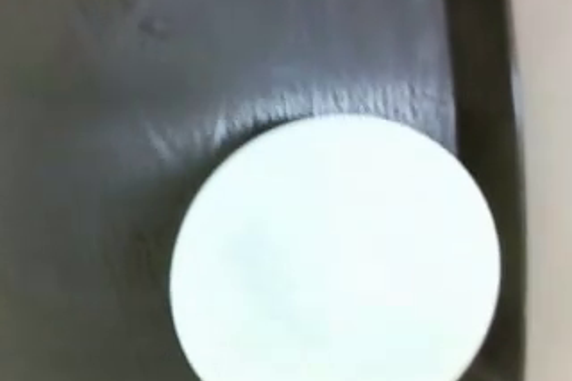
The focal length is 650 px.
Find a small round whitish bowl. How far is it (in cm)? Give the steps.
Pixel: (333, 279)
Edge pixels: (170, 278), (499, 278)
Size in pixels = 499 - 170 = 329 px
Real size: about 11.3 cm
Distance = focal length * real size / size in pixels = 650 * 11.3 / 329 = 22.3 cm
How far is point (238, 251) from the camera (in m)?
0.208
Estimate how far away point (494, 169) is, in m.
0.247
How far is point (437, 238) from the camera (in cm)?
21.1
